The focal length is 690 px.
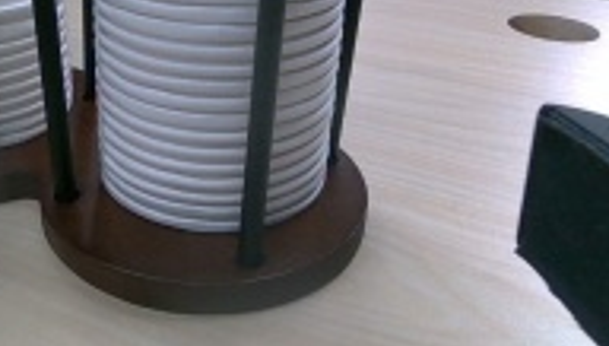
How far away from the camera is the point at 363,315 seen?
0.660 feet

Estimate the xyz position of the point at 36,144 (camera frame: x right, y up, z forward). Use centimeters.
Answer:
(-9.6, 1.0, 23.7)

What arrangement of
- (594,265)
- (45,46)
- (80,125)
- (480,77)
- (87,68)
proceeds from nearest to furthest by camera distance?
(594,265)
(45,46)
(80,125)
(87,68)
(480,77)

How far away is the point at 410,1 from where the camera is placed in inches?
18.07

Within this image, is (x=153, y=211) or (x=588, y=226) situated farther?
(x=153, y=211)

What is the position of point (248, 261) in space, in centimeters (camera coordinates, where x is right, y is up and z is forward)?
(-1.6, -2.4, 19.3)

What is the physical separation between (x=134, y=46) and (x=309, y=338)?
0.091m

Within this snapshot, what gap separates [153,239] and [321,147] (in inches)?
2.28

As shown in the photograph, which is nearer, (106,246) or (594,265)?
(594,265)

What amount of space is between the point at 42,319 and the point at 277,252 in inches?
2.66

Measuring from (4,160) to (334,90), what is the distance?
115 millimetres

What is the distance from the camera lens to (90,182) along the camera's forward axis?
0.221 metres

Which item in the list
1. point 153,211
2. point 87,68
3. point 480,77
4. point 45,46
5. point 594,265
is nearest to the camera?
point 594,265

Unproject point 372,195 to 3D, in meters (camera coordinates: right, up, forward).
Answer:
(0.023, -0.007, 0.254)

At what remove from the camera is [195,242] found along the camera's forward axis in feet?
0.657

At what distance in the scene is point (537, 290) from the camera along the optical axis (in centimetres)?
21.8

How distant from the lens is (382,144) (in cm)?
28.7

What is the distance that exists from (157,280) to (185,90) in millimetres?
52

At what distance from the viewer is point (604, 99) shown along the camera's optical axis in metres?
0.343

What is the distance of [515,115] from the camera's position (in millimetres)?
321

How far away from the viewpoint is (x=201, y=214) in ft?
0.659

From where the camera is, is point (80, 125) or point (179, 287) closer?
point (179, 287)

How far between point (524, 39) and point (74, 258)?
0.301m
